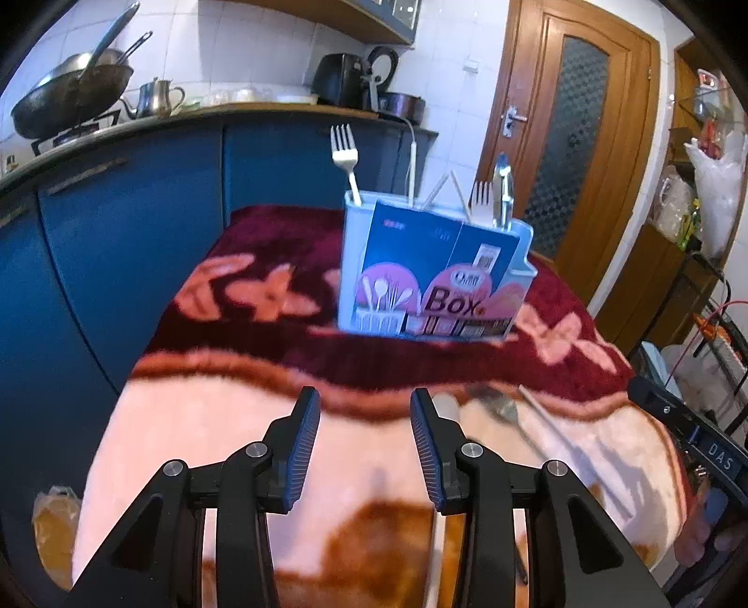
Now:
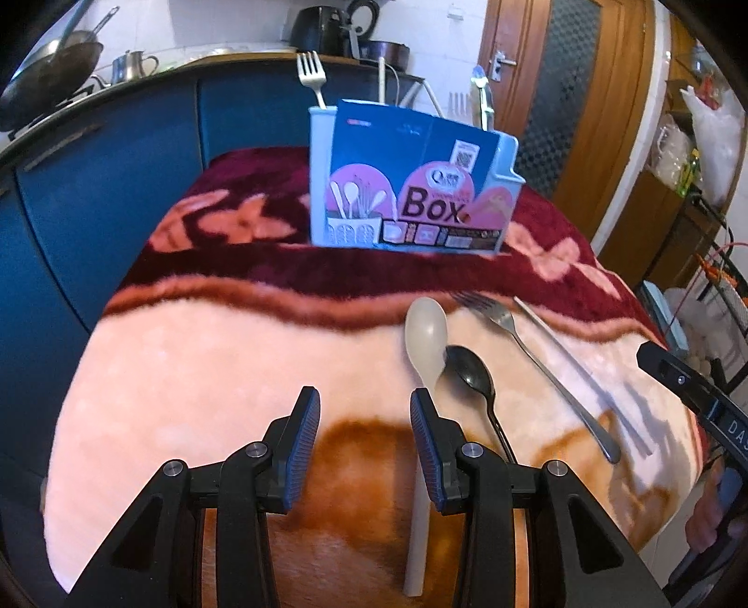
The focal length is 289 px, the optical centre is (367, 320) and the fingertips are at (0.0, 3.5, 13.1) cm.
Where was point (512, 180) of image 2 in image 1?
[526, 274]
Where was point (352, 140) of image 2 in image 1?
[386, 241]
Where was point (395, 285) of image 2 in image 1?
[415, 378]
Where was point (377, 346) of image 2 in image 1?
[400, 436]
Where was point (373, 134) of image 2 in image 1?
[406, 236]
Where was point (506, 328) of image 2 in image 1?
[509, 417]
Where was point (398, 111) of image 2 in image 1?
[430, 216]
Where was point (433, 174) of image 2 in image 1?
[456, 275]
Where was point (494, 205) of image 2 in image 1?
[508, 298]
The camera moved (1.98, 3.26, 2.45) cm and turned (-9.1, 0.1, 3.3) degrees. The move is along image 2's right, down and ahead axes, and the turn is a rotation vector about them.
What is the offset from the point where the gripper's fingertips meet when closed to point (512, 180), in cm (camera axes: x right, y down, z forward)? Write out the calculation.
In image 1: (526, 274)
Lens distortion: too large to triangulate
Estimated depth ≈ 20.6 cm
Right of the camera ≈ 12.6 cm
Down from the camera ≈ -12.1 cm
From the fingertips = (right, down, depth) - fingertips = (12.6, -12.1, 20.6) - (0.0, 3.5, 13.1) = (12.6, -15.6, 7.5) cm
Is that point where the fingertips would close? no
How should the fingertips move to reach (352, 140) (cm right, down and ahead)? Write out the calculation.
In image 1: (386, 241)
Lens distortion: too large to triangulate
Estimated depth ≈ 17.2 cm
Right of the camera ≈ -1.0 cm
Down from the camera ≈ -12.4 cm
From the fingertips = (right, down, depth) - fingertips = (-1.0, -12.4, 17.2) - (0.0, 3.5, 13.1) = (-1.0, -15.9, 4.1) cm
Is that point where the fingertips would close? no
